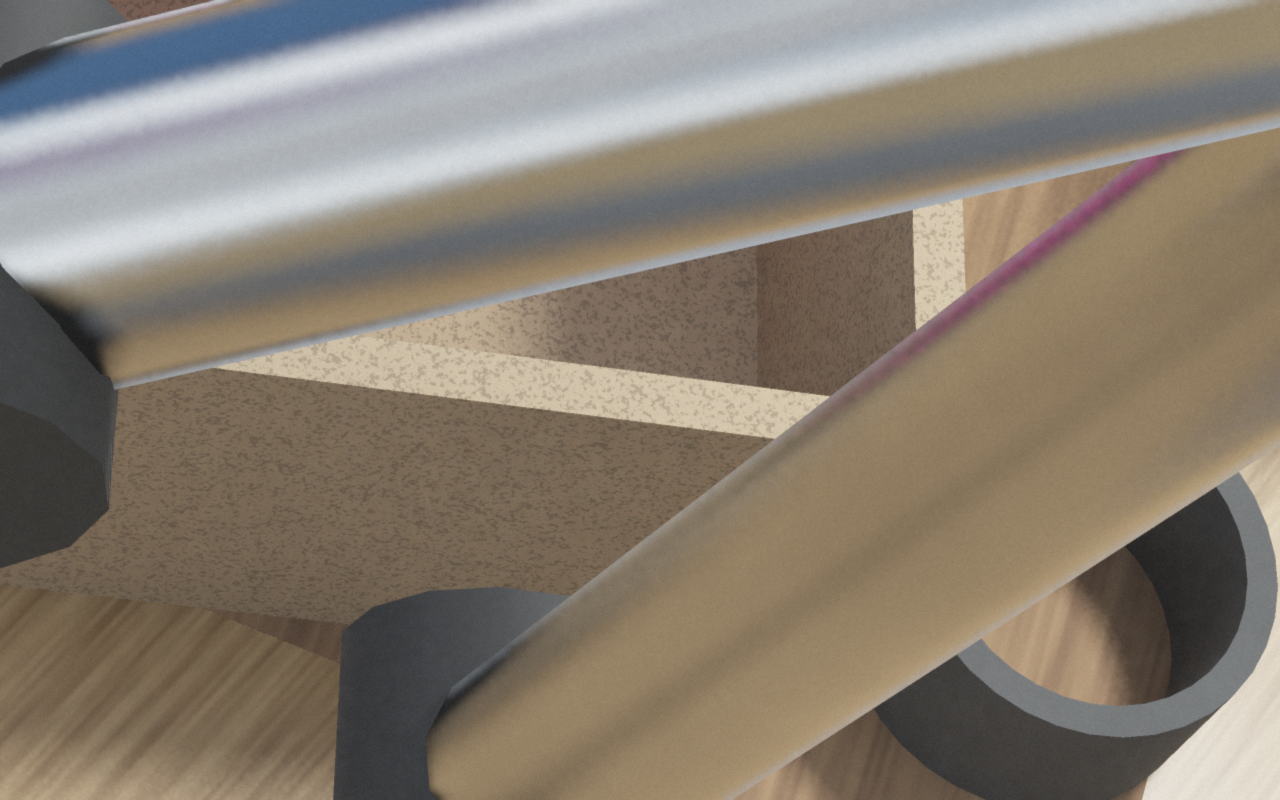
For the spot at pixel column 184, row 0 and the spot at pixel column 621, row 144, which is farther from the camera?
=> the spot at pixel column 184, row 0
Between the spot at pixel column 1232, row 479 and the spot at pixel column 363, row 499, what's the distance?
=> Somewhere around 217mm.
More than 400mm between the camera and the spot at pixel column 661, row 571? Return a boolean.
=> True
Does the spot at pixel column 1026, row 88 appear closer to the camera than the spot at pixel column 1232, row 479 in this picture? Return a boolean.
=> True
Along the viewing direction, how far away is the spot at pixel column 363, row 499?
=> Estimated at 938mm.
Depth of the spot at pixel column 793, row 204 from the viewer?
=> Depth: 542mm.
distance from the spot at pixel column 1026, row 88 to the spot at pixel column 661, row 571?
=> They're about 219mm apart.
